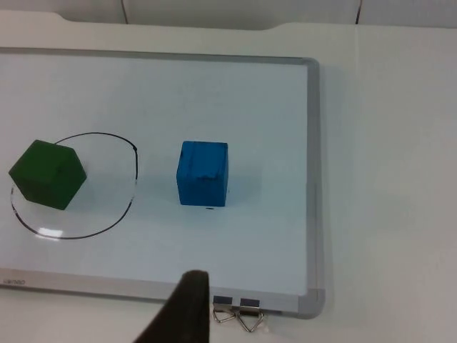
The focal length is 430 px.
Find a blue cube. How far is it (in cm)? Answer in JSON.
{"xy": [202, 174], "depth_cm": 44.1}
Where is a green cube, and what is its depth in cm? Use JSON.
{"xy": [48, 174], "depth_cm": 44.9}
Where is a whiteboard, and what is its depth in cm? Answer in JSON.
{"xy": [143, 105], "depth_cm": 59.3}
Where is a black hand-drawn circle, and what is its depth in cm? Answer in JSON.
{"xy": [26, 225], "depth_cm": 47.3}
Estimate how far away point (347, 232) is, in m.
0.46
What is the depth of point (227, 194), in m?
0.49
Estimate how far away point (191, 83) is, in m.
0.62
